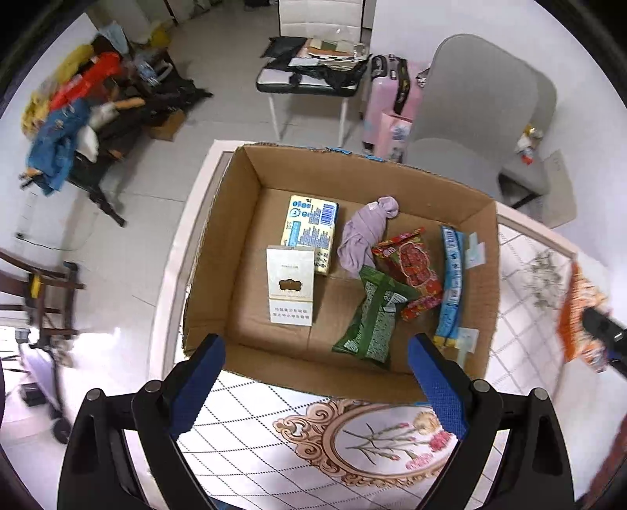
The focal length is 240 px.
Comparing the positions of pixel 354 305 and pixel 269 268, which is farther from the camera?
pixel 354 305

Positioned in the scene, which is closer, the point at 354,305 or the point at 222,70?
the point at 354,305

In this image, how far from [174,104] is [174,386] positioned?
173.0 cm

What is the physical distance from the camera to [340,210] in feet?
1.135

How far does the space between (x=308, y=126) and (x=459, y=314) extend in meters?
1.291

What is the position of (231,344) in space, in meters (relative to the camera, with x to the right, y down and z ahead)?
(-0.115, 0.106, 0.303)

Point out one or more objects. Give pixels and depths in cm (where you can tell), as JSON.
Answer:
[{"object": "table", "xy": [529, 283]}, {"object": "cluttered stool", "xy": [314, 75], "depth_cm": 74.9}, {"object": "lilac cloth", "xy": [368, 232], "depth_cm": 30.2}, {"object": "grey chair", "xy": [478, 118], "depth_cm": 53.3}, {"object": "yellow-blue carton", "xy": [312, 232], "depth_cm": 29.1}, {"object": "white box", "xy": [291, 290], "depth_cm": 28.6}]

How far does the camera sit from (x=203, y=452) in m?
0.294

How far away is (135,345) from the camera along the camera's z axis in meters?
1.027

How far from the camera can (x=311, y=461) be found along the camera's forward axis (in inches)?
11.43

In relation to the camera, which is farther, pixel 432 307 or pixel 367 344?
pixel 432 307

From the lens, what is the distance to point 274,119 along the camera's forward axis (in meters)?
1.026

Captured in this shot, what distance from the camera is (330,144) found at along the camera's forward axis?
117.8cm

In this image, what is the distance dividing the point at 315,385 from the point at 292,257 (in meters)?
0.140

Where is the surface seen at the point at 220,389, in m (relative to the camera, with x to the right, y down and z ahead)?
(-0.147, 0.189, 0.316)

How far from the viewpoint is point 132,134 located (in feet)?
4.019

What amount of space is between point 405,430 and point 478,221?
1.088ft

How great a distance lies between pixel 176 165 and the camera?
1.203 meters
